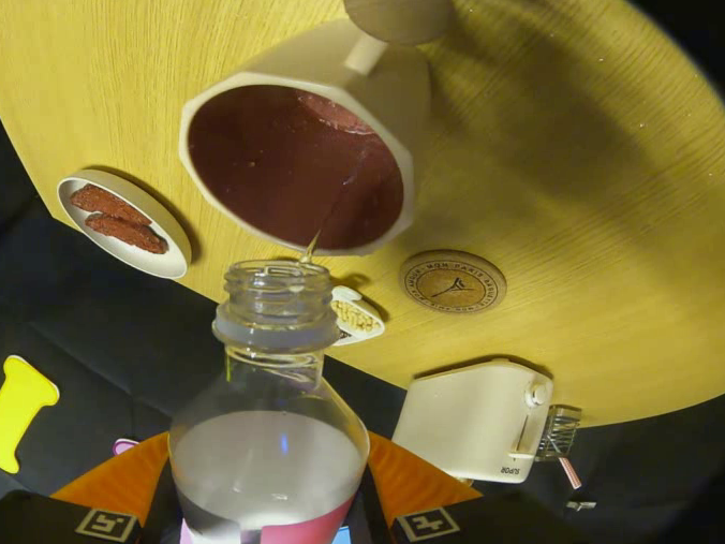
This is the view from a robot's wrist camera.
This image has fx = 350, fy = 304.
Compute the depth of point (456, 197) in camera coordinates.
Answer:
0.228 m
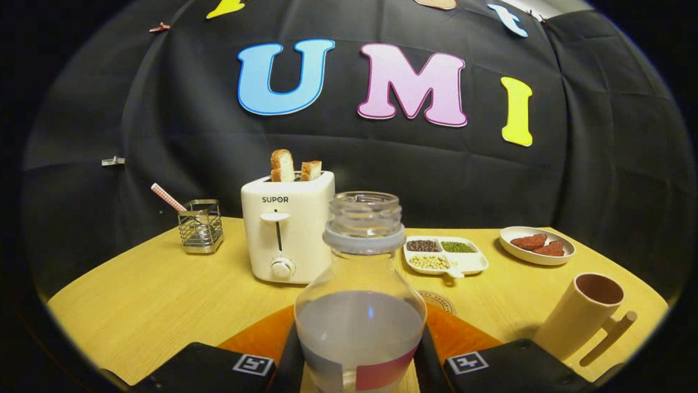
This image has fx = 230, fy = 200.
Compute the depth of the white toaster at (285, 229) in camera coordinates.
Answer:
0.273 m
